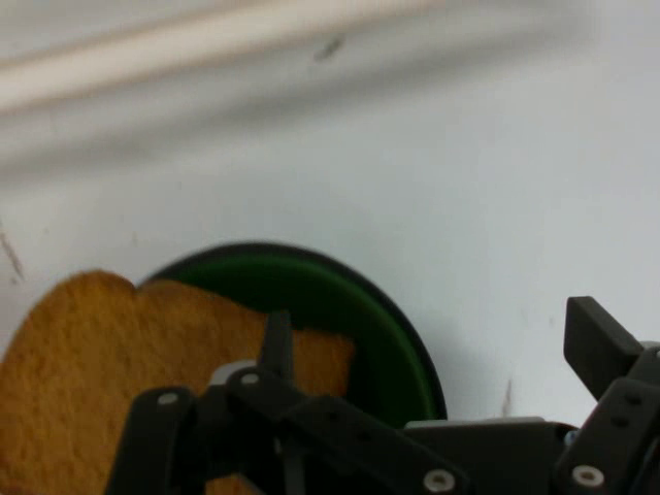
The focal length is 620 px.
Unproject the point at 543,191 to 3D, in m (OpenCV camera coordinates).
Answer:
(0.104, -0.027, 0.305)

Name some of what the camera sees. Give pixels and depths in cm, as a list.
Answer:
- green bowl (351, 309): 26.9 cm
- bread (84, 361): 23.2 cm

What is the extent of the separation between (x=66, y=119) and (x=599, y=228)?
0.878 feet

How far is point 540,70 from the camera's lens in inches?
12.04

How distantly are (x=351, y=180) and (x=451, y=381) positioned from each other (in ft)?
0.36

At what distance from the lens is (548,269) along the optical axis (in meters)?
0.30

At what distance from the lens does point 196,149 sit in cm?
31.5

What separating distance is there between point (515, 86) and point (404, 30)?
0.198ft

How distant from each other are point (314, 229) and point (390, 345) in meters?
0.07

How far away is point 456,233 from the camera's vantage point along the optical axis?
1.004 feet

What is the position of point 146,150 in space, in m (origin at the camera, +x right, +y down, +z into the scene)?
(-0.092, -0.049, 0.315)

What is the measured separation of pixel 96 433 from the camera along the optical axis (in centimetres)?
22.7

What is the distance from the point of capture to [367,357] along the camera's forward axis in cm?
27.1

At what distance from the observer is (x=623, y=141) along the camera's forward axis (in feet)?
1.00

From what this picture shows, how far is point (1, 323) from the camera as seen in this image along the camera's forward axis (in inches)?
12.48
